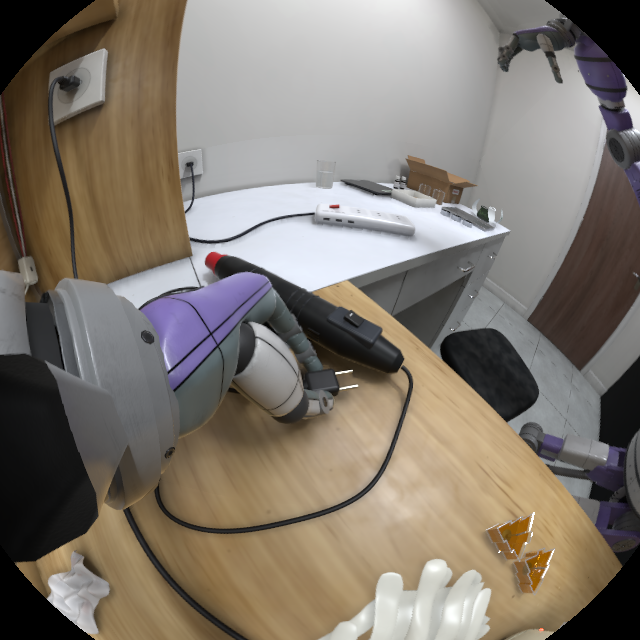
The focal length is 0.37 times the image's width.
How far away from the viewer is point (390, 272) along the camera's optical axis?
0.375 m

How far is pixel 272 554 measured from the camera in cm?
9.4

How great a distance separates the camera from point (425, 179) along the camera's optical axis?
3.066 ft

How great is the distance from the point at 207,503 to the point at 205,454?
3.8 cm

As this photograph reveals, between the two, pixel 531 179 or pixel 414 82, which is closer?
pixel 414 82

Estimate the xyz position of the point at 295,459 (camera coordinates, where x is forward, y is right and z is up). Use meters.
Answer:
(0.147, -0.017, -0.099)

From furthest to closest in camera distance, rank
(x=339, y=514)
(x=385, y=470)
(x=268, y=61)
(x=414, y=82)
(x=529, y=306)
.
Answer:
(x=529, y=306), (x=414, y=82), (x=268, y=61), (x=385, y=470), (x=339, y=514)

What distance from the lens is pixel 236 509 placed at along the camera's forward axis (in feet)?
0.375

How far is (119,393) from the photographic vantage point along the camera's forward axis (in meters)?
0.031

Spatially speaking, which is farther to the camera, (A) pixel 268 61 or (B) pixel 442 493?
(A) pixel 268 61

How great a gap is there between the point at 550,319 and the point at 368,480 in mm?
2375

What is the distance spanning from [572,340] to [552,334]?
0.734 ft

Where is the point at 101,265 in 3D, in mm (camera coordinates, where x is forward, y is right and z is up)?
(248, -340, 85)

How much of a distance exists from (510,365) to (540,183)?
1726 mm

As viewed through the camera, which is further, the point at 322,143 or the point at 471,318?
the point at 471,318

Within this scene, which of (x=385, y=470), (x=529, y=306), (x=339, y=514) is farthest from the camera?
(x=529, y=306)

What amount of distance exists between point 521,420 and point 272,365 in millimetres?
1525

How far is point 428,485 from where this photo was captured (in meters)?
0.133

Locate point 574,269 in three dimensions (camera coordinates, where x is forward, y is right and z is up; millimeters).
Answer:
(1067, 2063, 409)

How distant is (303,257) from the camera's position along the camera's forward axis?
1.154 feet

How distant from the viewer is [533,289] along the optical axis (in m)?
1.468

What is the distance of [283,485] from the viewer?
13.2cm

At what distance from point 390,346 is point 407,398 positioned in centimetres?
4.7
